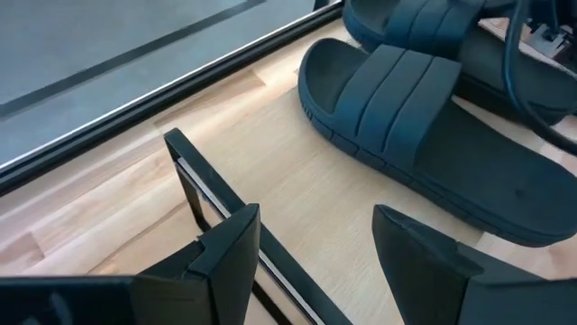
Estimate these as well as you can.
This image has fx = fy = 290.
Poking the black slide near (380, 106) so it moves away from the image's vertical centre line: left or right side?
left
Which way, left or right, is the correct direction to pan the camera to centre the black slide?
right
